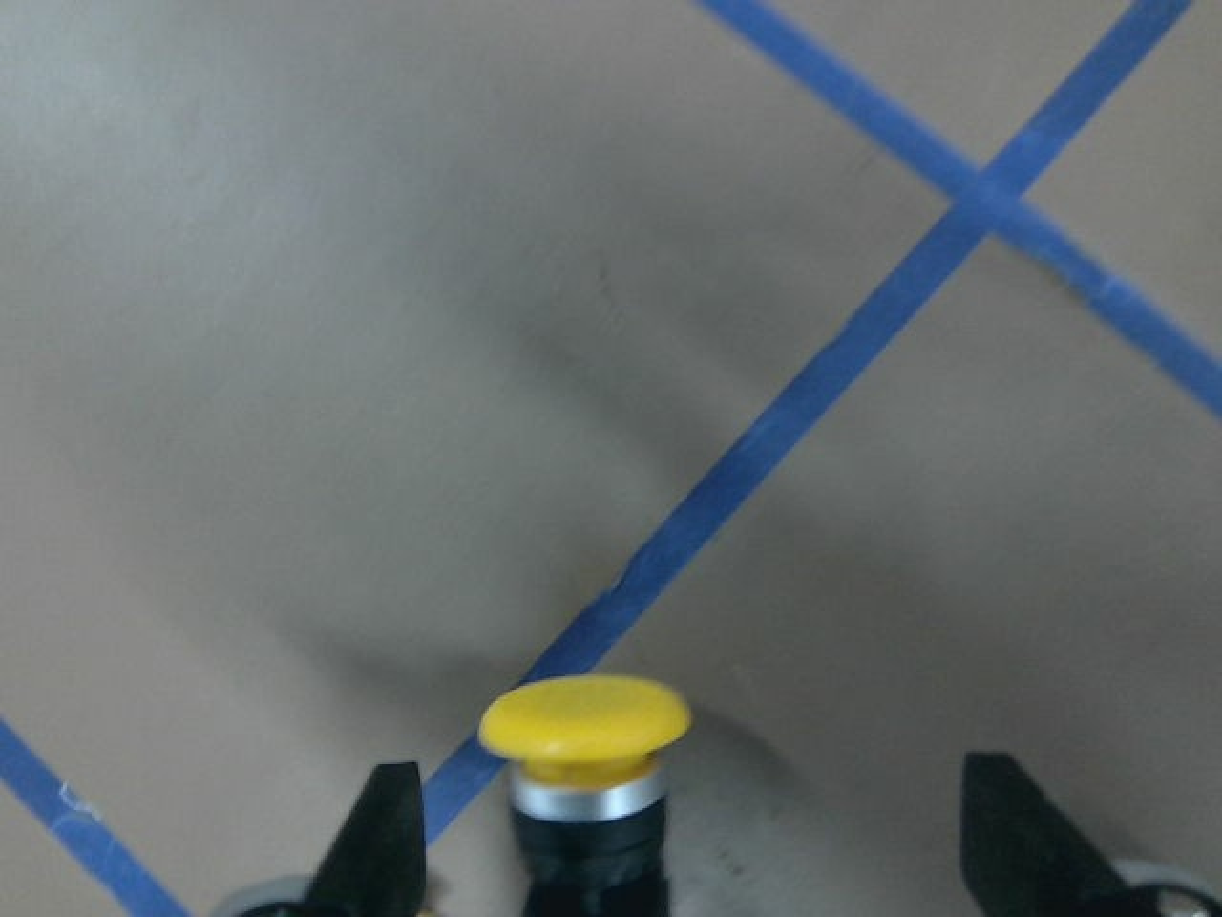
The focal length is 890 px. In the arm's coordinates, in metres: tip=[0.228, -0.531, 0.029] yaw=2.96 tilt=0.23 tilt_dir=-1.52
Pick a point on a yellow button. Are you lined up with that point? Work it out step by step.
Yellow button: at (583, 730)
Going straight down, the gripper lands at: (683, 743)
Error right in the image ≈ -0.018 m
Error up in the image ≈ 0.010 m
Image right, in the arm's axes = (cos(yaw), sin(yaw)) = (cos(2.96), sin(2.96)) = (-0.984, 0.181)
Image up, in the arm's axes = (-sin(yaw), cos(yaw)) = (-0.181, -0.984)
Move = error right · image right + error up · image up = -0.018 · (-0.984, 0.181) + 0.010 · (-0.181, -0.984) = (0.016, -0.013) m
Target = tip + move = (0.228, -0.531) + (0.016, -0.013) = (0.244, -0.544) m
Length of the move = √(0.016² + (-0.013)²) = 0.021 m
Lined up (within 0.02 m)? 0.021 ≥ 0.02, so no
